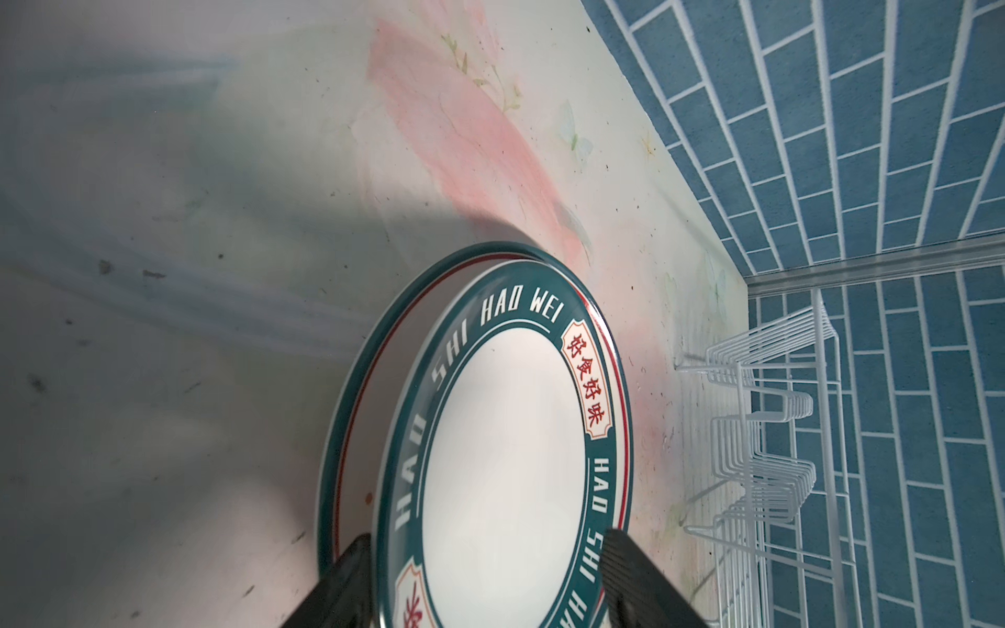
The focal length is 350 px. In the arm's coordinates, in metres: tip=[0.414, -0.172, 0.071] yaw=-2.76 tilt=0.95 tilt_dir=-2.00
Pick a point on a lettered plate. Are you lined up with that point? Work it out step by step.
Lettered plate: pixel (504, 487)
Spot straight below the gripper: (426, 522)
Error right in the image ~ 0.055 m
Error up in the image ~ -0.003 m
Image right, in the arm's axes = (cos(yaw), sin(yaw)) = (cos(-2.76), sin(-2.76)) = (-0.928, -0.372)
Image up, in the arm's axes = (-sin(yaw), cos(yaw)) = (0.372, -0.928)
Move = error right * image right + error up * image up = 0.055 * (-0.928, -0.372) + (-0.003) * (0.372, -0.928) = (-0.052, -0.018) m
Target = tip + move = (0.414, -0.172) + (-0.052, -0.018) = (0.362, -0.190) m
Distance to move = sqrt((-0.052)**2 + (-0.018)**2) = 0.055 m
Lined up (within 0.02 m)? 0.055 >= 0.02, so no
